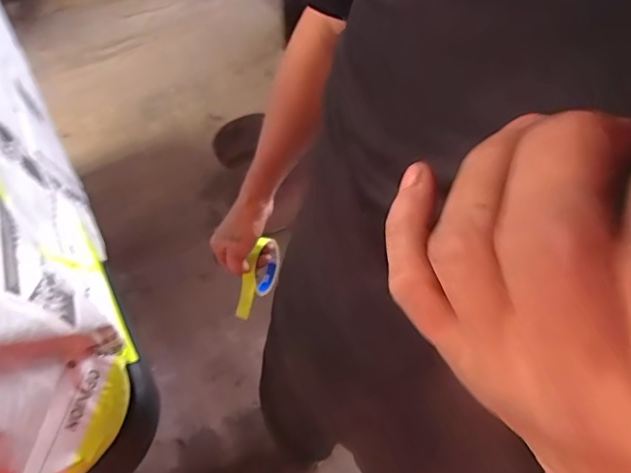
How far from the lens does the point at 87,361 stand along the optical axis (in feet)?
2.12

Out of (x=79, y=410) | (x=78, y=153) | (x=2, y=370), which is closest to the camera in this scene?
(x=2, y=370)

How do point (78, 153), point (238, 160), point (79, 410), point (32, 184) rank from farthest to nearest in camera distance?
point (78, 153)
point (238, 160)
point (32, 184)
point (79, 410)

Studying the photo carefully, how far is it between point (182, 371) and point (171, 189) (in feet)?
2.62

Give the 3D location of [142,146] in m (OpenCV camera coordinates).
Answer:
(-0.711, -0.367, 1.923)

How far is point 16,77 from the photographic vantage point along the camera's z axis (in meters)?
1.14

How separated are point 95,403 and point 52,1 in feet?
8.19

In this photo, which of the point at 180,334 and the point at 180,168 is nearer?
the point at 180,334

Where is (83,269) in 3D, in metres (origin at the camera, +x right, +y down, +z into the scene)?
(-0.405, 0.057, 0.791)

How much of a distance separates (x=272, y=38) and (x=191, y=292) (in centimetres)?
126.0

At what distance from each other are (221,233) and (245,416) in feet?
2.81

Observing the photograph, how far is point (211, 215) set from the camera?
169.1 cm

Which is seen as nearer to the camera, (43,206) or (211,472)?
(43,206)

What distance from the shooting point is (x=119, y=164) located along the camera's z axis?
186.7 cm

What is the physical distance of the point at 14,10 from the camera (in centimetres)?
227.7

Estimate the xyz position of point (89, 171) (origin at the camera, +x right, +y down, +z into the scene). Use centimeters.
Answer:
(-89.5, -25.7, 182.5)

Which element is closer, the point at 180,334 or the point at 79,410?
the point at 79,410

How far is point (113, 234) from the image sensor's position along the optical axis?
1.76 metres

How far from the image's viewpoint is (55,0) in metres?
2.40

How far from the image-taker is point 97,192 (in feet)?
5.93

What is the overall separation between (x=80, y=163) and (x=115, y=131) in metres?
0.21

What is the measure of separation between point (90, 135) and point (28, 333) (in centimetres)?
165.4

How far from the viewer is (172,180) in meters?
1.89
